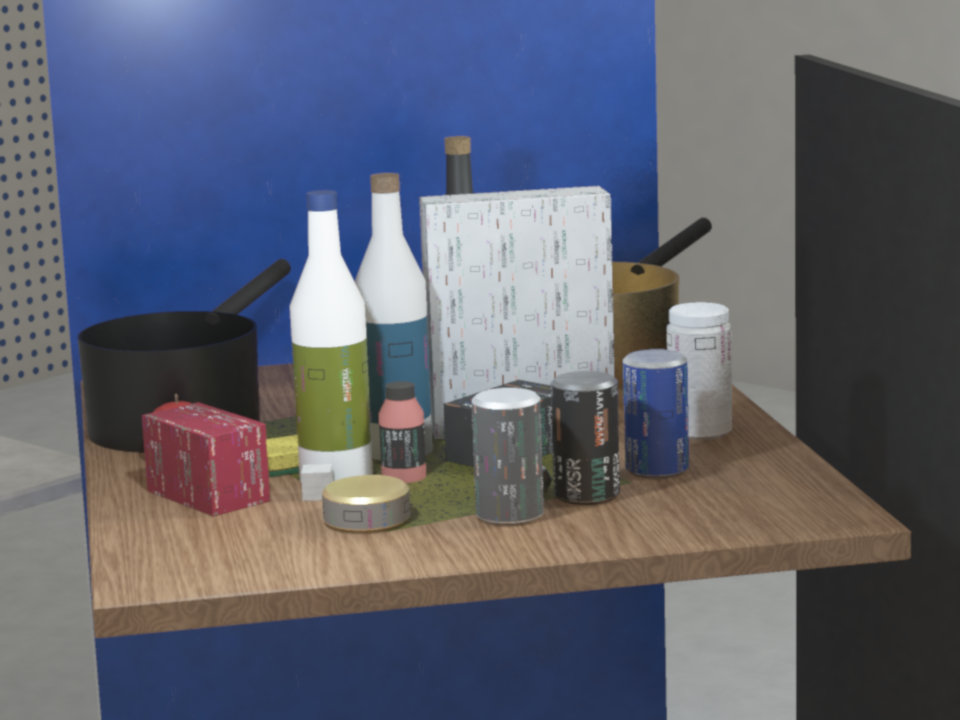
I want to know how far point x=90, y=385 is from the camera. I need it in centimeters. No need to be exact. Write numbers in words.
two hundred forty-seven centimetres
Quick one: how much further out is point x=415, y=249 than the cube at pixel x=315, y=480? I need it in centimeters. No need to be exact. Write numbers in words.
sixty-seven centimetres
How far into the scene is the pot at pixel x=171, y=372, counting from the camera? I need it in centimeters. No need to be exact. Write numbers in words.
two hundred forty-three centimetres
How far is the can at pixel x=656, y=413 from where the picture was taken? I need it in centimeters. No need to be exact. Write numbers in words.
two hundred twenty-seven centimetres
Point x=584, y=10 vs point x=490, y=323: is the first one farther from the camera?
yep
